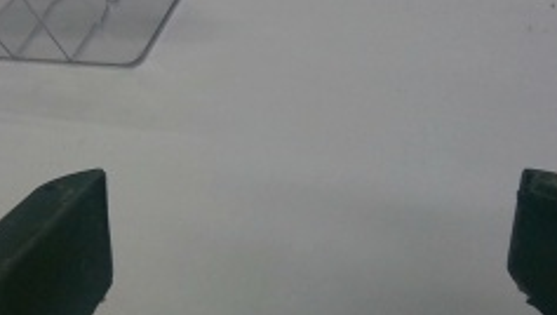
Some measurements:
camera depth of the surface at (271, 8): 0.256 m
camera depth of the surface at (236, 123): 0.217 m
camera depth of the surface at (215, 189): 0.199 m
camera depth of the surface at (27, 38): 0.260 m
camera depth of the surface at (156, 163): 0.214 m
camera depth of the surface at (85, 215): 0.084 m
